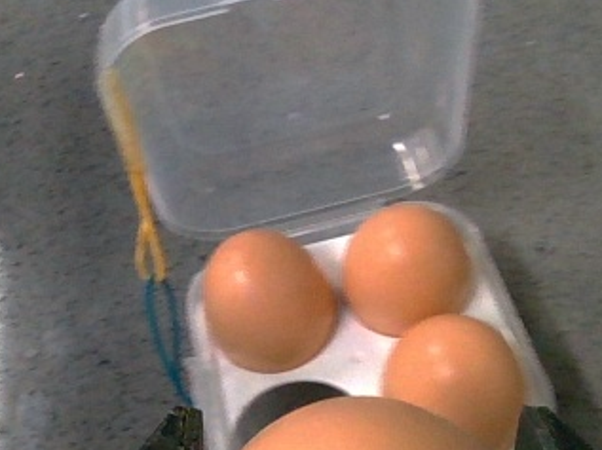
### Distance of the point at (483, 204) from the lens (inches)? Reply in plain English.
The range from the camera to the point at (483, 204) is 12.0 in.

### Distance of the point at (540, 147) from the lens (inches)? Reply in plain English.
The range from the camera to the point at (540, 147) is 12.6 in.

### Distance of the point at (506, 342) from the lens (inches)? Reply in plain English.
The range from the camera to the point at (506, 342) is 8.2 in.

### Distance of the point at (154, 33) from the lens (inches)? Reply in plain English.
The range from the camera to the point at (154, 33) is 7.1 in.

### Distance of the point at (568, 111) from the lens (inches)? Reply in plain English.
The range from the camera to the point at (568, 111) is 13.1 in.

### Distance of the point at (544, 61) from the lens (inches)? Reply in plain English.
The range from the camera to the point at (544, 61) is 14.0 in.

